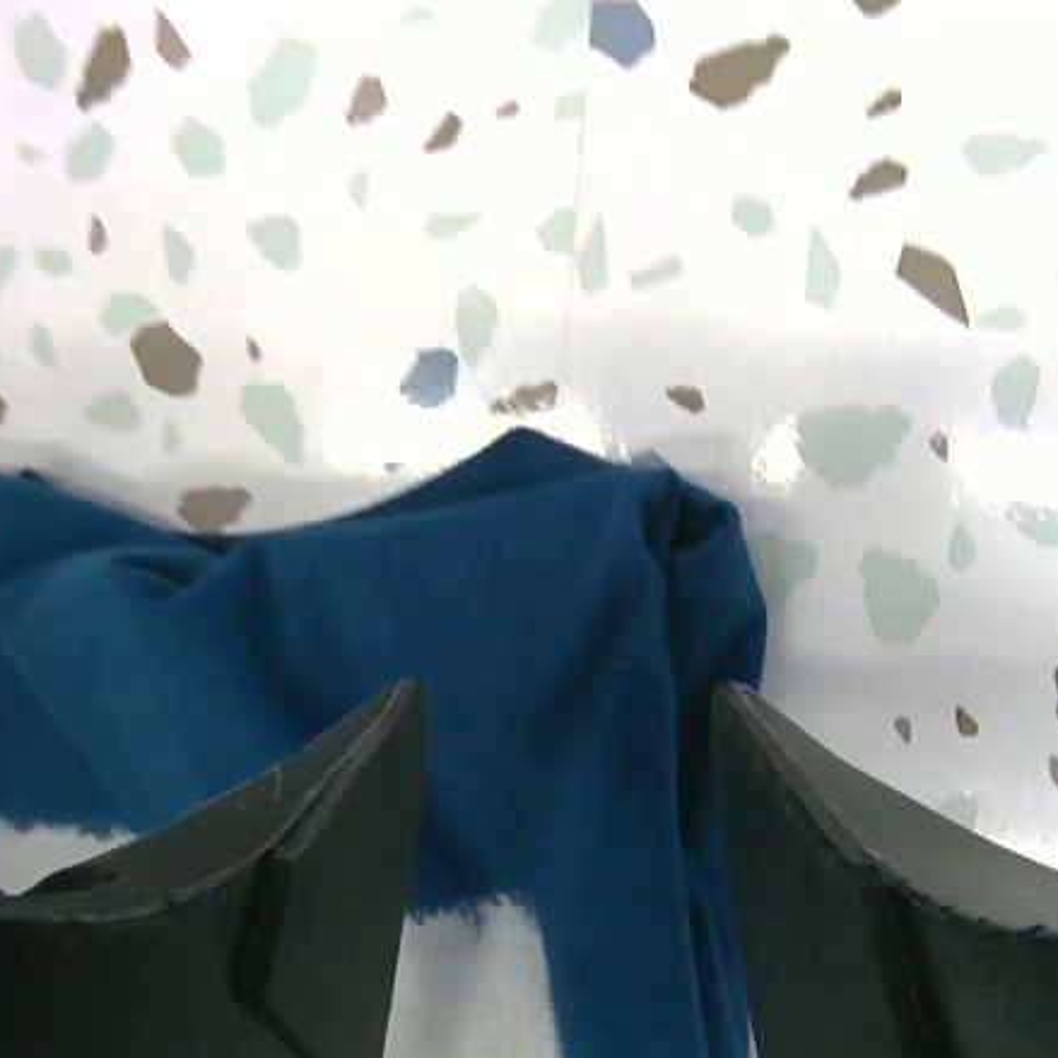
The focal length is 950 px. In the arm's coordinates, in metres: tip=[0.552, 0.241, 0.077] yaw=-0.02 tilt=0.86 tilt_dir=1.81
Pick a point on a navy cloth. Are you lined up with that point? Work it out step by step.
Navy cloth: at (112, 668)
Going straight down, the gripper lands at: (608, 683)
Error right in the image ≈ -0.098 m
Error up in the image ≈ 0.001 m
Image right, in the arm's axes = (cos(yaw), sin(yaw)) = (cos(-0.02), sin(-0.02)) = (1.000, -0.020)
Image up, in the arm's axes = (-sin(yaw), cos(yaw)) = (0.020, 1.000)
Move = error right × image right + error up × image up = -0.098 × (1.000, -0.020) + 0.001 × (0.020, 1.000) = (-0.098, 0.003) m
Goal = tip + move = (0.552, 0.241) + (-0.098, 0.003) = (0.454, 0.244) m
Distance to move = √((-0.098)² + 0.003²) = 0.098 m
Lined up (within 0.02 m)? 0.098 ≥ 0.02, so no
